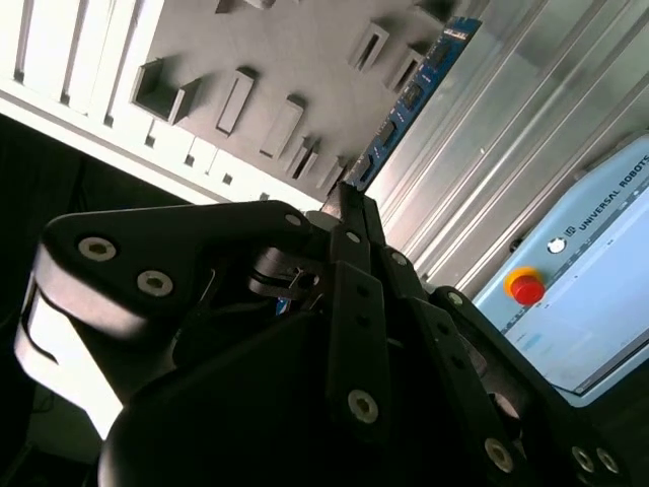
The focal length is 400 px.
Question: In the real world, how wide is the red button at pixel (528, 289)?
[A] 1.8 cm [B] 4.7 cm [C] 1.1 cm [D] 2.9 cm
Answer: [D]

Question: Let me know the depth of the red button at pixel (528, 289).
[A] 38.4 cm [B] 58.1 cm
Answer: [A]

